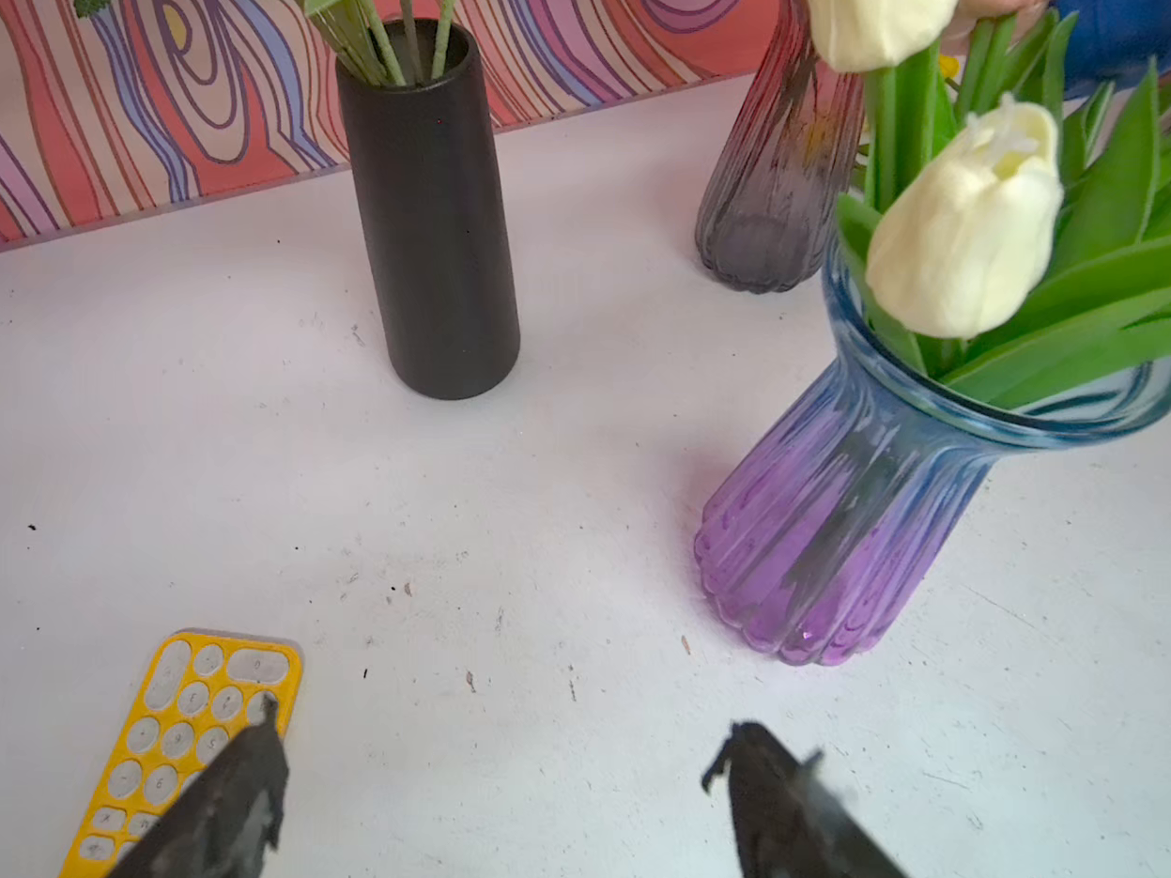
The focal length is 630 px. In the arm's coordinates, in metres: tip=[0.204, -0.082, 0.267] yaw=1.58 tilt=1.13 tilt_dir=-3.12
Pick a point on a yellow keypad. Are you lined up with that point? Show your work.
Yellow keypad: at (185, 733)
Going straight down, the gripper lands at: (510, 874)
Error right in the image ≈ -0.172 m
Error up in the image ≈ 0.060 m
Image right, in the arm's axes = (cos(yaw), sin(yaw)) = (cos(1.58), sin(1.58)) = (-0.009, 1.000)
Image up, in the arm's axes = (-sin(yaw), cos(yaw)) = (-1.000, -0.009)
Move = error right × image right + error up × image up = -0.172 × (-0.009, 1.000) + 0.060 × (-1.000, -0.009) = (-0.058, -0.173) m
Target = tip + move = (0.204, -0.082) + (-0.058, -0.173) = (0.146, -0.255) m
Distance to move = √((-0.058)² + (-0.173)²) = 0.182 m
Lined up (within 0.02 m)? 0.182 ≥ 0.02, so no
